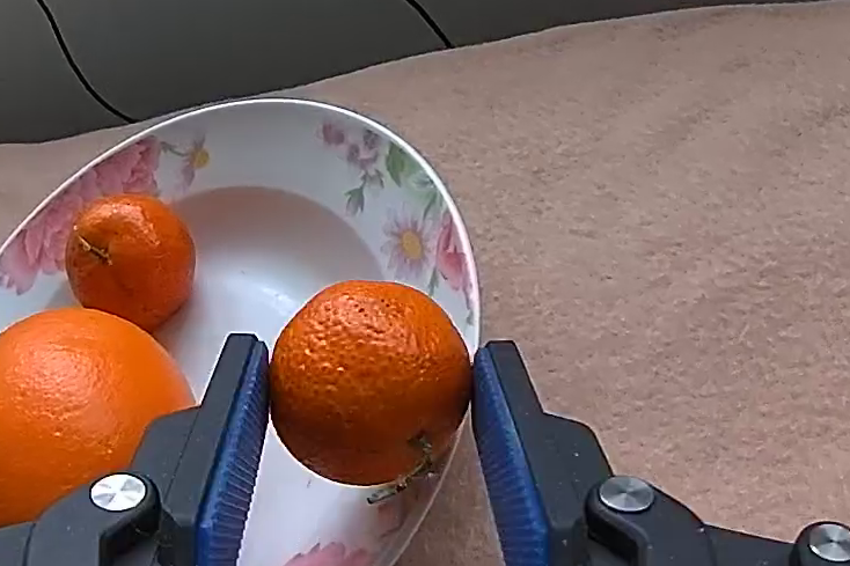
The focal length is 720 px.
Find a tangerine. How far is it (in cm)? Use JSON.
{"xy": [371, 380], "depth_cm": 10.9}
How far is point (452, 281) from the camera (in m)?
0.158
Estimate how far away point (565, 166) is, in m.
0.206
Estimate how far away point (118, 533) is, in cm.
7.1
